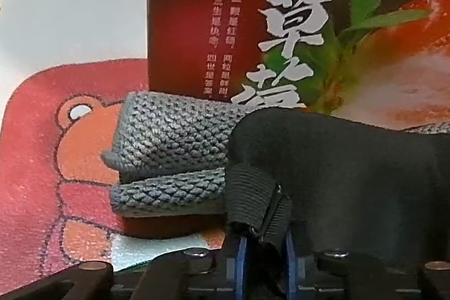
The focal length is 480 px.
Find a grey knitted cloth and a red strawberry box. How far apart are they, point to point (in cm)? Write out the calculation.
Grey knitted cloth: at (168, 146), depth: about 19.9 cm
Red strawberry box: at (375, 35), depth: about 20.2 cm
Offset across the image: about 10.1 cm
Depth offset = 20.2 - 19.9 = 0.3 cm
Distance = sqrt(offset across the image^2 + depth offset^2) = sqrt(10.1^2 + 0.3^2) = 10.1 cm
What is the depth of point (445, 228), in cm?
18.9
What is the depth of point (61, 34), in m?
0.31
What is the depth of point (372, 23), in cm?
19.7
